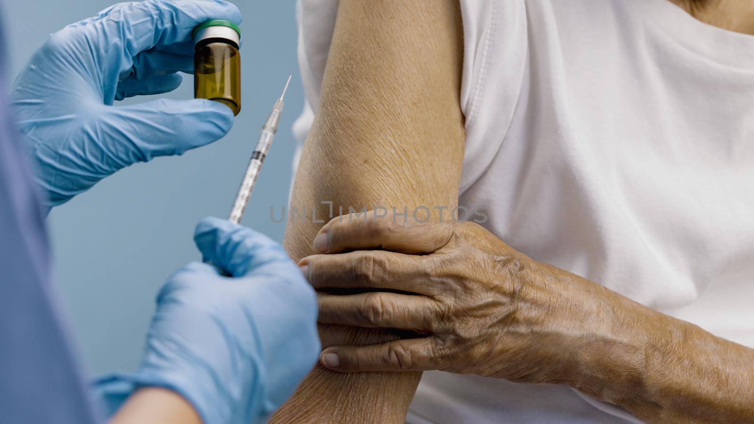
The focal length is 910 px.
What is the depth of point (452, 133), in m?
0.490
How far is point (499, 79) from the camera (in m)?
0.505
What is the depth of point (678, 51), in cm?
53.3
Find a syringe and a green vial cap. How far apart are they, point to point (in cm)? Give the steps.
Syringe: pixel (258, 159), depth ≈ 44.5 cm
Green vial cap: pixel (217, 24), depth ≈ 45.3 cm
Difference in the image plane ≈ 7.1 cm
Depth difference = 45.3 − 44.5 = 0.8 cm
Total distance = √(difference in the image plane² + depth difference²) = √(7.1² + 0.8²) = 7.1 cm
